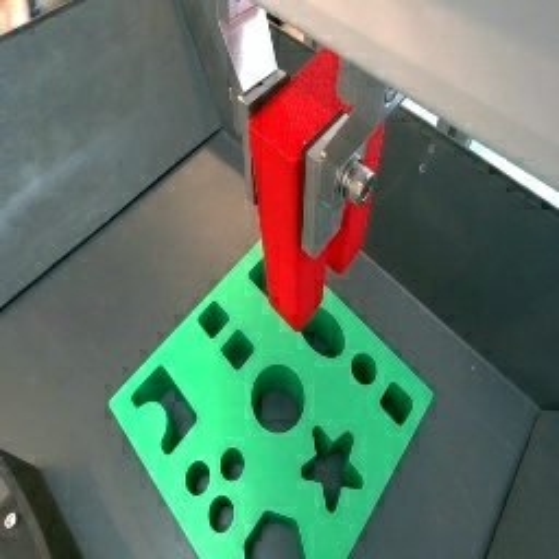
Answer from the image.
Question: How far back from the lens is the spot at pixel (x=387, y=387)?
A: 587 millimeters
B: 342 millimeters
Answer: B

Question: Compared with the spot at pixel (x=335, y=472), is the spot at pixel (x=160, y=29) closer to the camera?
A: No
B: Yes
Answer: A

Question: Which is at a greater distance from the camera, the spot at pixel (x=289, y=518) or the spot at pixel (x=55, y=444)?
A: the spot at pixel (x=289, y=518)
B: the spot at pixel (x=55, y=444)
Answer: B

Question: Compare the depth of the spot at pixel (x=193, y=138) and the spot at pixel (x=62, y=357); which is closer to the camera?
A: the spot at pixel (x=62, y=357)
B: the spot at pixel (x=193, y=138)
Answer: A

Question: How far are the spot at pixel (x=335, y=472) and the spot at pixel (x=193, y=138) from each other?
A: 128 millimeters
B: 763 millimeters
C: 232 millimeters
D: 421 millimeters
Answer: D

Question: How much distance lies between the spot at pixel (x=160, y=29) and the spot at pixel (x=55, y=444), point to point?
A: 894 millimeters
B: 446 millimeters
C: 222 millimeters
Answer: B

